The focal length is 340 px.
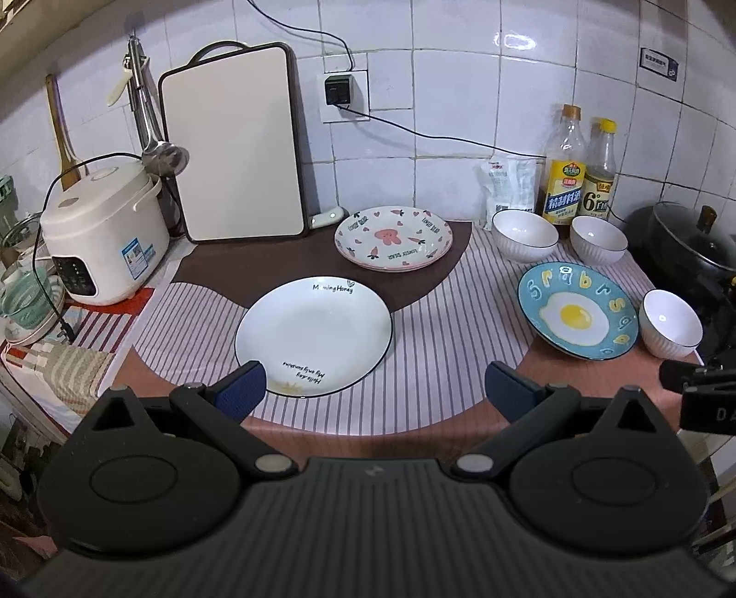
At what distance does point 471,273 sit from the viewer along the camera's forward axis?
53.3 cm

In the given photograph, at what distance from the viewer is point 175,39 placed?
1.407ft

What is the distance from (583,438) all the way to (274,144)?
596 millimetres

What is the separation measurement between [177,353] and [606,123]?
0.809 meters

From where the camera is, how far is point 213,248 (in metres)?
0.632

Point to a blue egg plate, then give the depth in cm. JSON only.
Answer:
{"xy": [577, 315], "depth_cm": 43.7}

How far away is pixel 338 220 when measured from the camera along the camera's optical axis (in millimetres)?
644

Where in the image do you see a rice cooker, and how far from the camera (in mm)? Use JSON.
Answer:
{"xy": [104, 230], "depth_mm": 436}

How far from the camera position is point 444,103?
523 mm

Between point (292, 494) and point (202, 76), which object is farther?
point (202, 76)

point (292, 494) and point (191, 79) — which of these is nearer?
point (292, 494)

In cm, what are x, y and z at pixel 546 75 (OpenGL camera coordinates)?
(31.2, 37.4, -46.0)

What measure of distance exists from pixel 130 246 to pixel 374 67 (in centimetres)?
51.7

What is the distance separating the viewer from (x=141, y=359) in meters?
0.427

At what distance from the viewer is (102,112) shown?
0.501 m

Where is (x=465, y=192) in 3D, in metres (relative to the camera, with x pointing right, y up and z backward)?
(0.188, 0.187, -0.632)

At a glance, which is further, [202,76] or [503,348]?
[202,76]

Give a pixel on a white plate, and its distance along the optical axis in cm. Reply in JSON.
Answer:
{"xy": [318, 334], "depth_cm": 45.1}

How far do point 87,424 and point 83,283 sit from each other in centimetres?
59.5

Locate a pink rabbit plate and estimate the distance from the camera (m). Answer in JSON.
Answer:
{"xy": [393, 237], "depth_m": 0.613}

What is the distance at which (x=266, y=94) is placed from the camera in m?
0.494
